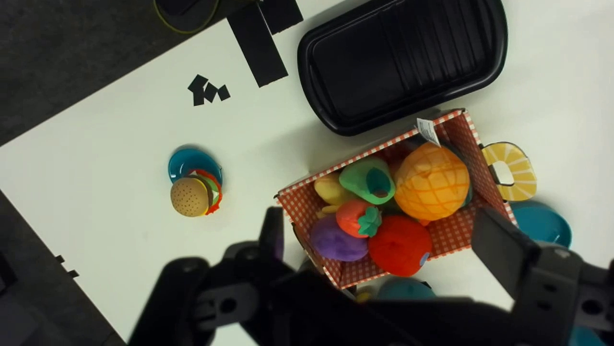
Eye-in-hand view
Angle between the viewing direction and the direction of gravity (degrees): 26 deg
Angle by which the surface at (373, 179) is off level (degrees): 53 deg
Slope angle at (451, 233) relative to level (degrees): 77 deg
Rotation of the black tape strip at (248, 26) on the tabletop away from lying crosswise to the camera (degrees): 65 deg
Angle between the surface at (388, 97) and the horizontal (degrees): 1 deg
